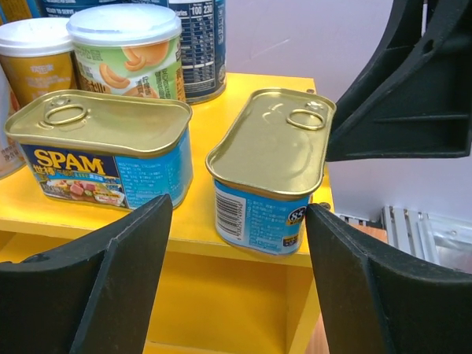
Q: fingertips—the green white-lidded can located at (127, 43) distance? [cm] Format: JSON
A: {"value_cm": 12.2}
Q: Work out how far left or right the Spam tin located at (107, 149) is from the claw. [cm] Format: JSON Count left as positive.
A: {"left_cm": 6.7}
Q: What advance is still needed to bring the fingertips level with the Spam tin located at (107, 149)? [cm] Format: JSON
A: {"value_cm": 2.4}
